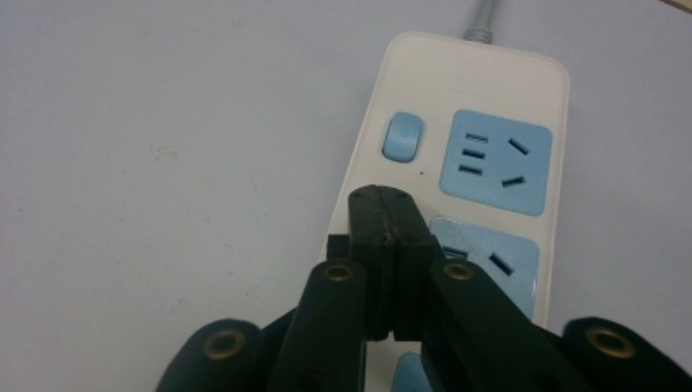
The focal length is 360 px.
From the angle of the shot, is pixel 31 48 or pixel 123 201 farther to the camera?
pixel 31 48

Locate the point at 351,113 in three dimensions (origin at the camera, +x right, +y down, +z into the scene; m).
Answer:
(0.003, -0.038, 0.164)

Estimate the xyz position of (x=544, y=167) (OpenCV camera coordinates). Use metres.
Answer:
(0.066, -0.009, 0.117)

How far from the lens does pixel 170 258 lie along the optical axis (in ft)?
0.474

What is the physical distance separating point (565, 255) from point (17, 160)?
9.63 inches

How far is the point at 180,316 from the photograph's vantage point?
0.136m

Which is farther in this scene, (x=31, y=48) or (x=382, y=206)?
(x=31, y=48)

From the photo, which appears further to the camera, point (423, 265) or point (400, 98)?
point (400, 98)

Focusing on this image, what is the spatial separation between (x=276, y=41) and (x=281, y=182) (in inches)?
3.14

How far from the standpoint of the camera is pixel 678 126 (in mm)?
151

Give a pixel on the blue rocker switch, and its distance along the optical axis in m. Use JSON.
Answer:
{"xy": [402, 136], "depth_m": 0.123}

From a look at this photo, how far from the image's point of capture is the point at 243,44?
18.3cm

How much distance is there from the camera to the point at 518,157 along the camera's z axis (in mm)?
119

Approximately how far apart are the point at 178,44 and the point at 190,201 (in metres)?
0.091

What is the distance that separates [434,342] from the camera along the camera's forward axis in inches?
2.71

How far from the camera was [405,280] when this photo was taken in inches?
2.91

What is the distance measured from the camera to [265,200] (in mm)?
152
